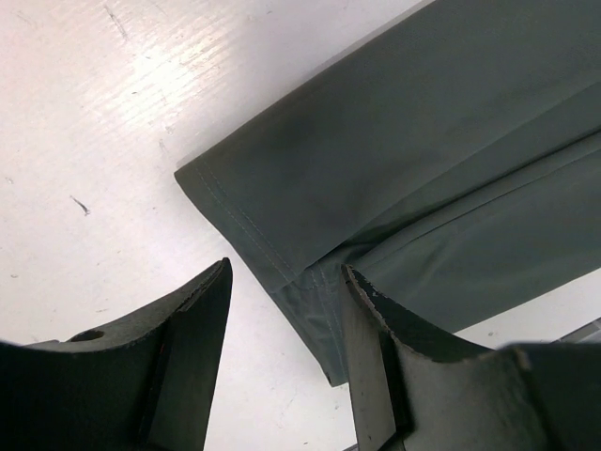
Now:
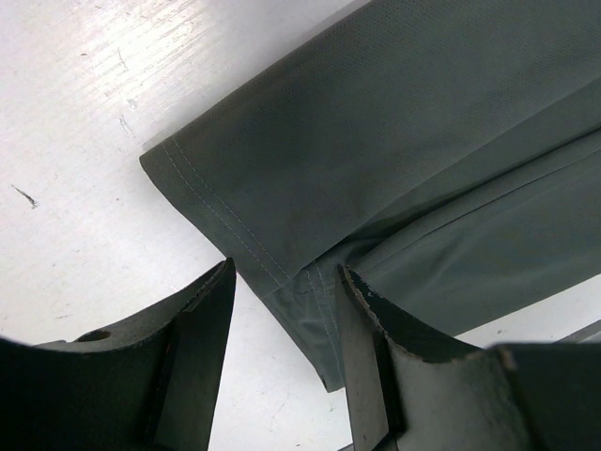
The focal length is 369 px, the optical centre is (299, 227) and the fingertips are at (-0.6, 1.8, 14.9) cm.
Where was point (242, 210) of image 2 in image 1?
[257, 217]
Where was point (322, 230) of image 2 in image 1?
[324, 234]
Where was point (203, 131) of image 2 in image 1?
[225, 151]
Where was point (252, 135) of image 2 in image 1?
[265, 154]
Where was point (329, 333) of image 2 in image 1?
[331, 328]
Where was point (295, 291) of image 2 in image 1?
[301, 288]
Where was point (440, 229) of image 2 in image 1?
[427, 235]
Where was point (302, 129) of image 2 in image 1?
[307, 148]
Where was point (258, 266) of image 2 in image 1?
[270, 265]
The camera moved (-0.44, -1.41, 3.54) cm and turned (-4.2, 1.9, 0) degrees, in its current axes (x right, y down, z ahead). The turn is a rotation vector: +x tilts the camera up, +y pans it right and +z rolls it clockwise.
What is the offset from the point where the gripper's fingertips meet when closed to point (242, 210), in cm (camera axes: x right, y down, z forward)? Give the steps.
Match in image 1: (257, 217)
Lens distortion: small
Corrected for the turn = (257, 217) rotated by (4.2, -1.9, 0) degrees = (244, 190)
Shift in y = 190 - 210 = -20 px
Pixels from centre = 190 - 227 = -37 px
Depth = (focal length × move down - pixels from centre × move ahead) / shift = (369 × (-1.41) - (-37) × 3.54) / (-20) = (-520.29 - (-130.98)) / (-20) = -389.31 / (-20) = 19.5 cm
Right of the camera = (x - centre x) × depth / focal length = (242 - 299) × 19.5 / 369 = -3.0 cm
Down from the camera = (y - centre y) × depth / focal length = (210 - 227) × 19.5 / 369 = -0.9 cm
Offset = (right, down, depth) - fingertips = (-3.0, -0.9, 19.5) - (-0.6, 1.8, 14.9) = (-2.4, -2.7, 4.6) cm
Between the fingers? no
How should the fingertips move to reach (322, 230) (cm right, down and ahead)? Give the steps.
Match in image 1: (324, 234)
Lens distortion: small
Corrected for the turn = (324, 234) rotated by (4.2, -1.9, 0) degrees = (312, 207)
Shift in y = 207 - 230 = -23 px
Pixels from centre = 207 - 227 = -20 px
Depth = (focal length × move down - pixels from centre × move ahead) / shift = (369 × (-1.41) - (-20) × 3.54) / (-23) = (-520.29 - (-70.8)) / (-23) = -449.49 / (-23) = 19.5 cm
Right of the camera = (x - centre x) × depth / focal length = (322 - 299) × 19.5 / 369 = 1.2 cm
Down from the camera = (y - centre y) × depth / focal length = (230 - 227) × 19.5 / 369 = 0.2 cm
Offset = (right, down, depth) - fingertips = (1.2, 0.2, 19.5) - (-0.6, 1.8, 14.9) = (1.8, -1.6, 4.6) cm
Between the fingers? no
